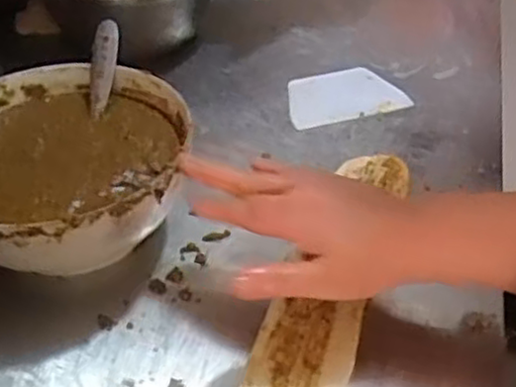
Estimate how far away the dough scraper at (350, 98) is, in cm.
67.0
